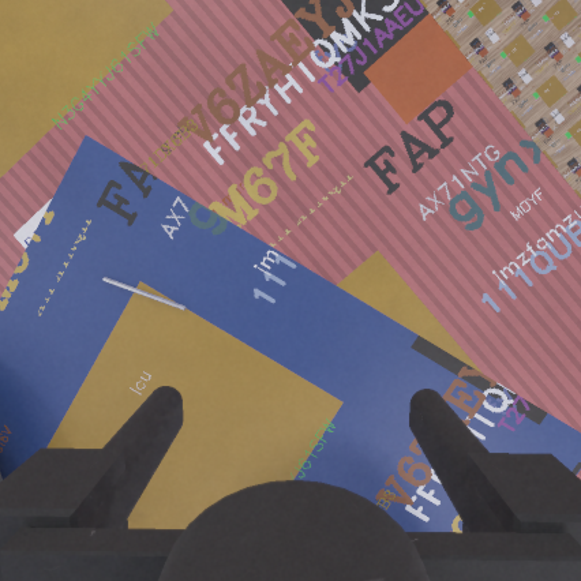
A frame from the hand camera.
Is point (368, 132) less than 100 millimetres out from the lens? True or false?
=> False
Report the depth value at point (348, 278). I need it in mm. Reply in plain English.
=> The range from the camera to point (348, 278) is 211 millimetres.
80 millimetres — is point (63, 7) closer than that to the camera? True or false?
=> False
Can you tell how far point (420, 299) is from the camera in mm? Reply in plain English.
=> The camera is separated from point (420, 299) by 211 millimetres.
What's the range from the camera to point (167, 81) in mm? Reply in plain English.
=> Measured from the camera, point (167, 81) is 197 millimetres away.
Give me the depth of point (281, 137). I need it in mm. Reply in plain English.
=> The camera's distance to point (281, 137) comes out to 198 millimetres.
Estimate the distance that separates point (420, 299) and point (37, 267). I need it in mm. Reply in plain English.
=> The vector from point (420, 299) to point (37, 267) has a length of 259 millimetres.
